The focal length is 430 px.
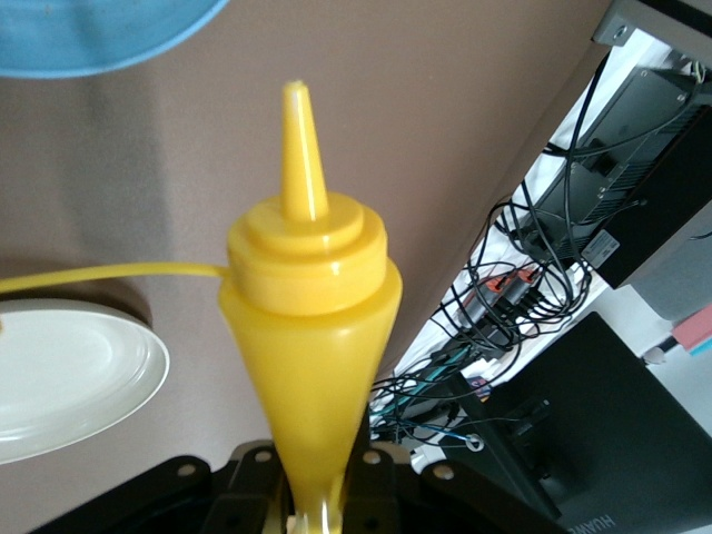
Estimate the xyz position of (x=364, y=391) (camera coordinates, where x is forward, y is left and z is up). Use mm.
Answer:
(105, -1, -30)

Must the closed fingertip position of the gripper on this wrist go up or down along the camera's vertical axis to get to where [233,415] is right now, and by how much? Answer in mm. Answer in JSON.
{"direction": "down", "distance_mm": 136}

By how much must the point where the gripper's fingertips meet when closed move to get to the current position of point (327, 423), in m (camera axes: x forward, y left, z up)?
(-0.062, -0.003, 0.023)

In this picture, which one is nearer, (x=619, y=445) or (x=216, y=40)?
(x=216, y=40)

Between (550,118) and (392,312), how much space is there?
1.290 ft

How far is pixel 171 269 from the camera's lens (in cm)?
30.9

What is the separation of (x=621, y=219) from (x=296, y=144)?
0.535 m

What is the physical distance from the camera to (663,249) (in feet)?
1.621

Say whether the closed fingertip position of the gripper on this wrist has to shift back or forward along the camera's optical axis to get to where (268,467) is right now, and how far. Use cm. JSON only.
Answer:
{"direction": "back", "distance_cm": 5.1}

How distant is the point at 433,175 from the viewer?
1.286ft

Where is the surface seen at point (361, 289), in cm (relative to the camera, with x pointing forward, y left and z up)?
(8.9, 0.0, -0.4)

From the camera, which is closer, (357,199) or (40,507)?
(357,199)

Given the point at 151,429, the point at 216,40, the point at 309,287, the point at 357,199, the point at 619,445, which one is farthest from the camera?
the point at 619,445

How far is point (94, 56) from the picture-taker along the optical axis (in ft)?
0.594

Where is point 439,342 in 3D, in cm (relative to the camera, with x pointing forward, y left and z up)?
(75.4, -14.2, -12.8)

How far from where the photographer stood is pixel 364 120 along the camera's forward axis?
1.005 ft

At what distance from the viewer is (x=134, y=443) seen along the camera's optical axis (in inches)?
19.50

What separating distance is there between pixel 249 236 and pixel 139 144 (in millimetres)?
194

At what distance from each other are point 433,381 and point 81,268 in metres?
0.635

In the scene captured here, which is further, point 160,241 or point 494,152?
point 494,152

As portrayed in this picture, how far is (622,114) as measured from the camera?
0.437 m

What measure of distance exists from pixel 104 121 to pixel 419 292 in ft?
1.381

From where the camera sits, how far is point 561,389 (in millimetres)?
824

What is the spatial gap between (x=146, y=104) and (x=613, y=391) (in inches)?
33.81

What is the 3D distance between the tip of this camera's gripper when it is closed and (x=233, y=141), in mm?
186

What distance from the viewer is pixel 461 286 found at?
61.9cm

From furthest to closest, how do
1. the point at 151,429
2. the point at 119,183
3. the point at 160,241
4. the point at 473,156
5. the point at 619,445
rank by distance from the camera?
1. the point at 619,445
2. the point at 151,429
3. the point at 473,156
4. the point at 160,241
5. the point at 119,183
